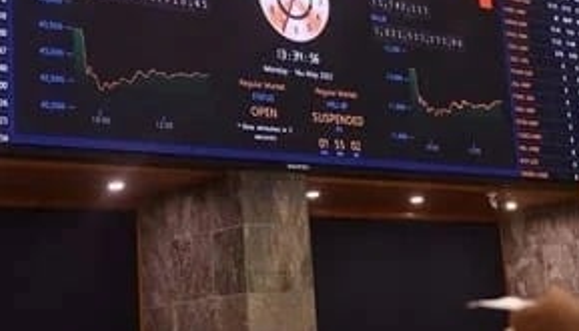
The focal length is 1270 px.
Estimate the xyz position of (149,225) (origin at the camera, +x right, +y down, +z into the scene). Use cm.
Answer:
(-80, 34, 729)

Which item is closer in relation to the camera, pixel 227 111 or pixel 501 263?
pixel 227 111

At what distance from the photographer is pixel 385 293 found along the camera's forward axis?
28.0 ft

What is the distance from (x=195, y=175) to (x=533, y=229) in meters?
3.27

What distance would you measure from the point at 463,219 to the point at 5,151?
4292 mm

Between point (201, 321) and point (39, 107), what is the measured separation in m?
1.68

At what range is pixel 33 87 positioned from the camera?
226 inches

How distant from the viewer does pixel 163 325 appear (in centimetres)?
711

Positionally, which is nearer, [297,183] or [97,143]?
[97,143]

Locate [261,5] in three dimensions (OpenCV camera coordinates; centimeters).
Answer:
(-15, -84, 664)

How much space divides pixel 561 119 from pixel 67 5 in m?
3.42

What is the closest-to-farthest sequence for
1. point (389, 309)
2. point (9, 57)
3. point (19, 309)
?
1. point (9, 57)
2. point (19, 309)
3. point (389, 309)

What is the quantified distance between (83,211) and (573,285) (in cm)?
354

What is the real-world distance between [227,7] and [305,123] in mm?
738

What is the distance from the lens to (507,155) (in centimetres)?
758

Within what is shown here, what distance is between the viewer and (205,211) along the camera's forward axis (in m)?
6.88

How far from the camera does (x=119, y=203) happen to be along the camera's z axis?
23.9ft

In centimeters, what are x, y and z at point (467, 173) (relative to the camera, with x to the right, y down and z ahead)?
(104, 5, 735)

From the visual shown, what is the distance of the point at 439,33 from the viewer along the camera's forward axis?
7441 millimetres

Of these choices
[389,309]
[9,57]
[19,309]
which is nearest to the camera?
[9,57]

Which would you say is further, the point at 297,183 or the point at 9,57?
the point at 297,183

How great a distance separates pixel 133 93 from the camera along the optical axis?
6.06 metres

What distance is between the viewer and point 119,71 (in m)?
6.03
